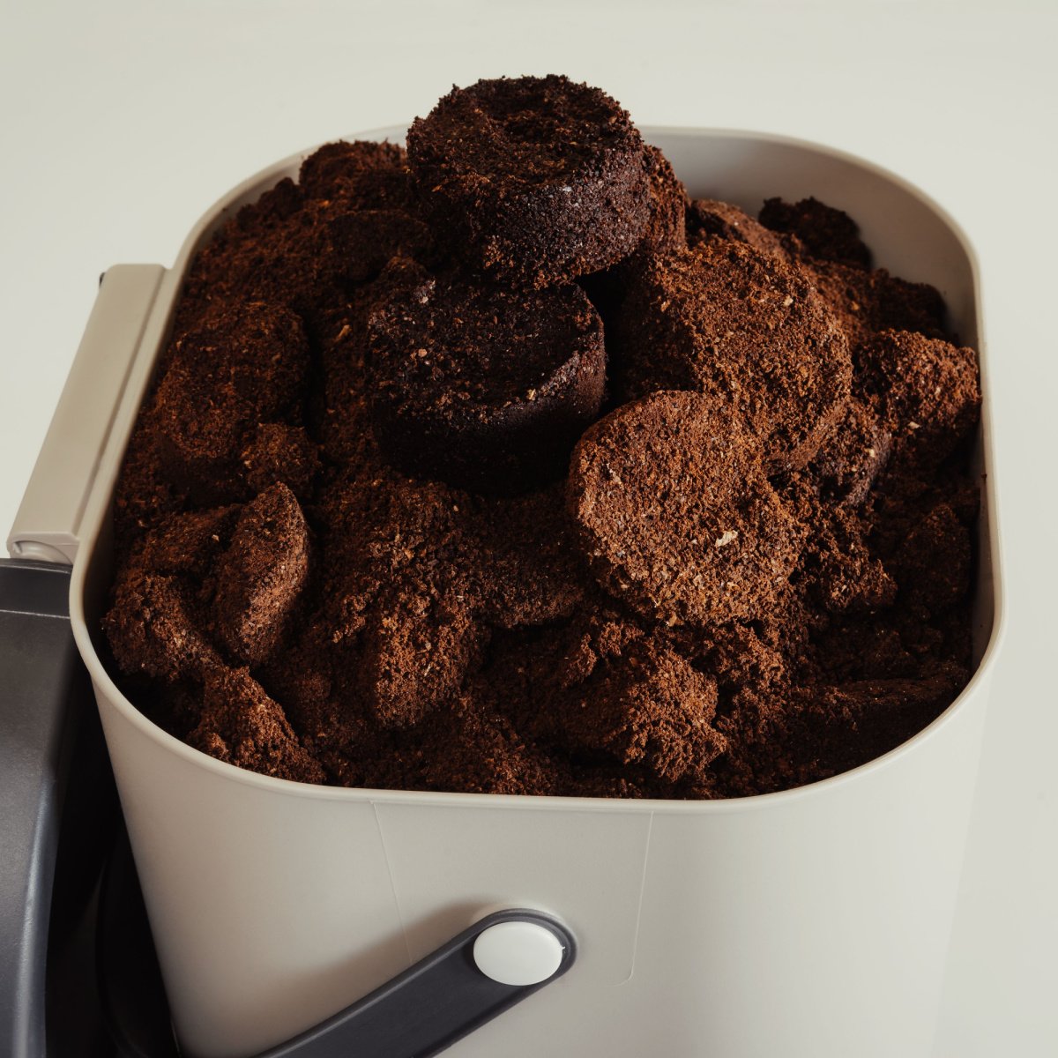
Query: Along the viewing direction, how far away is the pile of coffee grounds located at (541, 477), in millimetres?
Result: Its depth is about 499mm.
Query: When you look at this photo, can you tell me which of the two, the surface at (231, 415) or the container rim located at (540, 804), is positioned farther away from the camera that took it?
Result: Probably the surface at (231, 415).
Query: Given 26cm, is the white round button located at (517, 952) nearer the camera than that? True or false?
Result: false
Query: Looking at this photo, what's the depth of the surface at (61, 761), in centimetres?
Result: About 50.9cm.
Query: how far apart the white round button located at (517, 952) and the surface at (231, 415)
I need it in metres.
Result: It comes to 0.150m.
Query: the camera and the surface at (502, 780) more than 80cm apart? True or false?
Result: false
